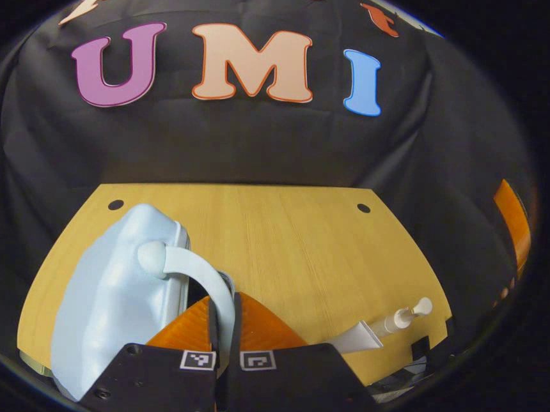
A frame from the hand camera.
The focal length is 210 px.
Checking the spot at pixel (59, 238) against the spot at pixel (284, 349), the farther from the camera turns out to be the spot at pixel (59, 238).
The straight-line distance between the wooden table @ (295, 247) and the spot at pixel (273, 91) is 49 centimeters.
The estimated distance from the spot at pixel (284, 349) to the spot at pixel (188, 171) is 65 centimeters.
